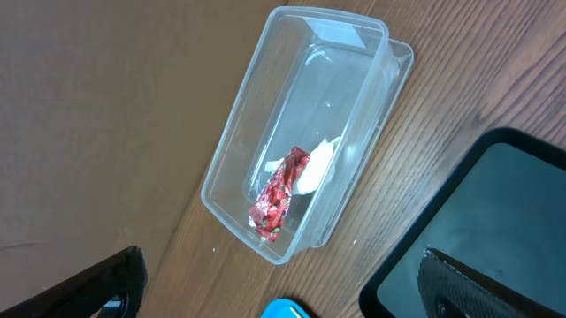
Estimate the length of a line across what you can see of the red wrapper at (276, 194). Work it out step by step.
Actual size: about 13.2 cm
Opposite edges: (259, 233), (298, 148)
Size in pixels = sqrt((298 - 259)^2 + (233 - 148)^2) = 94 px
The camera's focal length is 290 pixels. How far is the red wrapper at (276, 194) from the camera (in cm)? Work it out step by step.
Distance from the camera = focal length * actual size / size in pixels = 290 * 13.2 / 94 = 40.7 cm
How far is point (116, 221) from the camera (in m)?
0.52
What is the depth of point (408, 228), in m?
0.37
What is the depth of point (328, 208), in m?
0.40
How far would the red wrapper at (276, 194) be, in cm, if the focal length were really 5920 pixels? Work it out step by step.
Distance from the camera = focal length * actual size / size in pixels = 5920 * 13.2 / 94 = 831.3 cm
